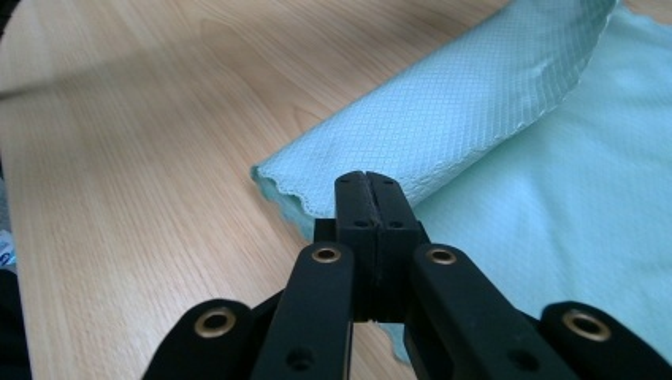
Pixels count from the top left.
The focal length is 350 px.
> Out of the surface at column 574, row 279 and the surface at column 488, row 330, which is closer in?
That would be the surface at column 488, row 330.
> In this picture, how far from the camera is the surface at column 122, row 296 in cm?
Around 13.0 cm.
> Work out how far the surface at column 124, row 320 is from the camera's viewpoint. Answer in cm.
That's 12.4 cm.
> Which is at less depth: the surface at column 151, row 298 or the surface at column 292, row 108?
The surface at column 151, row 298 is closer to the camera.
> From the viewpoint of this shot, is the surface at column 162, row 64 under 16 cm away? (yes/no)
No.
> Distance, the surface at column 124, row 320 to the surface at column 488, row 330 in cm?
Looks like 12.6 cm.
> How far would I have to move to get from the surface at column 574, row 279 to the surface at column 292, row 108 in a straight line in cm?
Roughly 14.7 cm in a straight line.
